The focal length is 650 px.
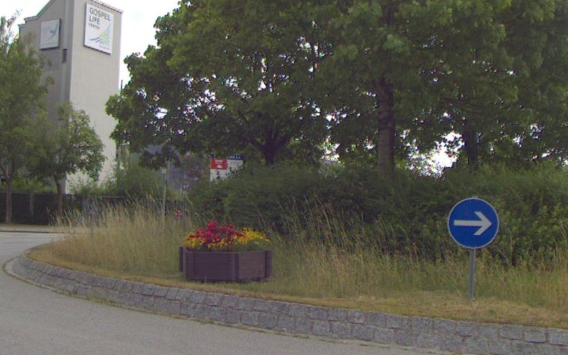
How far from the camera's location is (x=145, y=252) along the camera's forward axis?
34.1ft

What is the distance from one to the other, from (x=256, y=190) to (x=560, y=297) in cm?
601

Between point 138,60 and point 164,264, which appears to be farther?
point 138,60

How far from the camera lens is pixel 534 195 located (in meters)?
10.7

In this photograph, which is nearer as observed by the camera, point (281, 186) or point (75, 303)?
point (75, 303)

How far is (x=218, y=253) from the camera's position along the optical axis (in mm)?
8644

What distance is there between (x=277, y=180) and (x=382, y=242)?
2.50 metres

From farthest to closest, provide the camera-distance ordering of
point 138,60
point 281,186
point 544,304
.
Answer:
point 138,60
point 281,186
point 544,304

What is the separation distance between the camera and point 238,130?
62.7 feet

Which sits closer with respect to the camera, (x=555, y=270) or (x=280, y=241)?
(x=555, y=270)

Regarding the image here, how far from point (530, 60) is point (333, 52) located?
290 centimetres

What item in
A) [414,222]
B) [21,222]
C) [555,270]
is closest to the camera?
[555,270]

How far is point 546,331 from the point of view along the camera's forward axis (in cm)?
658

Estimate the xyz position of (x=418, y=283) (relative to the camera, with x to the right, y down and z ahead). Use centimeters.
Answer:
(169, 132, 855)

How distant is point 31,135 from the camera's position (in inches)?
1244

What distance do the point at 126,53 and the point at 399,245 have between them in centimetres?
932

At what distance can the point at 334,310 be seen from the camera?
710 centimetres

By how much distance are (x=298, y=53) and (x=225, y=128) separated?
210 inches

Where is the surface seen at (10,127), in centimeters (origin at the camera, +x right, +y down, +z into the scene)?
(-1367, -241, 3101)

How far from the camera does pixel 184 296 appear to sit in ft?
25.6

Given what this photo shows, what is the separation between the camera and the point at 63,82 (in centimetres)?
4882

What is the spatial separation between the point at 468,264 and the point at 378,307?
10.5ft

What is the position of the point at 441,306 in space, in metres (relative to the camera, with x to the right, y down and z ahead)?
(1.67, 1.34, 7.19)
